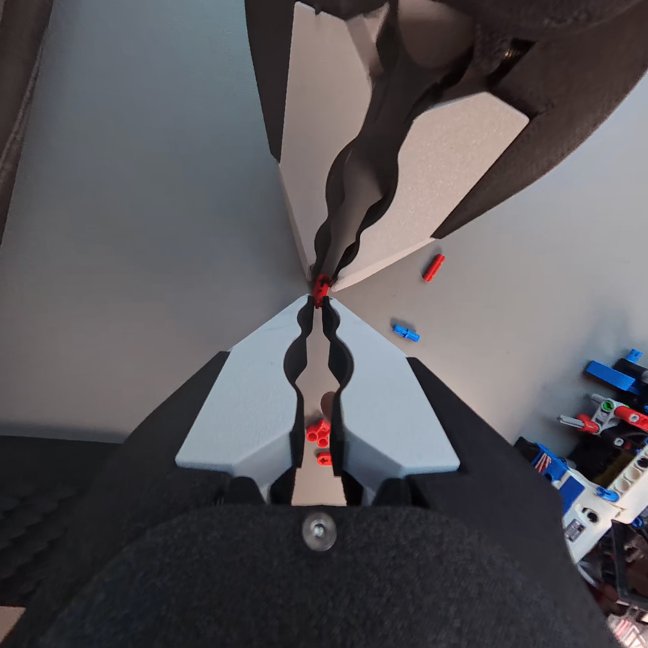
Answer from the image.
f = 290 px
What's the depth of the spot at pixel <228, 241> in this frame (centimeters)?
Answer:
about 15.4 cm
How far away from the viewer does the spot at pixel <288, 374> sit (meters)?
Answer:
about 0.092 m
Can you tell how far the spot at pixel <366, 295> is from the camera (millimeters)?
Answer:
about 166 mm
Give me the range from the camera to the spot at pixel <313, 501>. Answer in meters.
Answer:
about 0.206 m
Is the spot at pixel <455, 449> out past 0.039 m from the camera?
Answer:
yes
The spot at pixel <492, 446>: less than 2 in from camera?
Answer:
no
